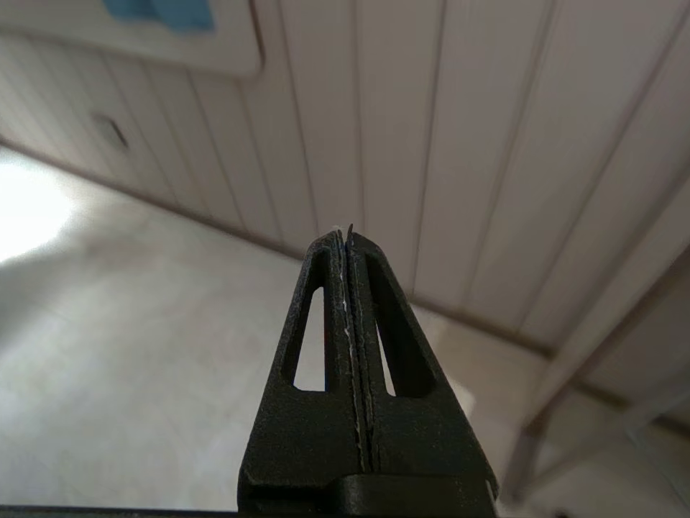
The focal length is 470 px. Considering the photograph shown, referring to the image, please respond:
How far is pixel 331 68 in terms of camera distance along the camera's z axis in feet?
2.365

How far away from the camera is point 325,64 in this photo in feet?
2.354

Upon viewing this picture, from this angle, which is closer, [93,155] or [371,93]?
[371,93]

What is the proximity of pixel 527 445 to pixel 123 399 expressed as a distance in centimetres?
90.6

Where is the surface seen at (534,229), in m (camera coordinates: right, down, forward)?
(0.298, -0.047, 0.782)

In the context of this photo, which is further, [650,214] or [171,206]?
[171,206]

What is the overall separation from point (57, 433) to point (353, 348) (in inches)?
49.48

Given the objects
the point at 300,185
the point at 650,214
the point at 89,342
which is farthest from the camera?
the point at 89,342

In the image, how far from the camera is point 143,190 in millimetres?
1360

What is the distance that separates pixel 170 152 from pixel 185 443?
0.684 meters

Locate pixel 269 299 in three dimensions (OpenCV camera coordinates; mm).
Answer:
(-191, 101, 1163)

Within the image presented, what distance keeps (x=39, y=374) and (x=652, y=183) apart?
1330 millimetres

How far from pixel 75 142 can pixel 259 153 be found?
2.492 ft

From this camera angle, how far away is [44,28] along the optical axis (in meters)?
0.959

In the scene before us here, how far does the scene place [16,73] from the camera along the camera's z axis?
1203 millimetres

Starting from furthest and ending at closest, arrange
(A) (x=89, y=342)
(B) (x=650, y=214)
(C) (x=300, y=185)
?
(A) (x=89, y=342) → (C) (x=300, y=185) → (B) (x=650, y=214)

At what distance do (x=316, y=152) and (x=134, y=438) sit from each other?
75.9 cm

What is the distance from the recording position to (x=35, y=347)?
1175 mm

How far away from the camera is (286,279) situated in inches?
46.94

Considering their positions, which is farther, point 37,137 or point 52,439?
point 37,137

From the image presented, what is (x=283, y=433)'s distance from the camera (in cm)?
7.3

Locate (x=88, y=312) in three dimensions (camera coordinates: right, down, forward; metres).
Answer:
(-0.699, 0.145, 1.220)

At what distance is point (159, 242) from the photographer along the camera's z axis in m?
1.331
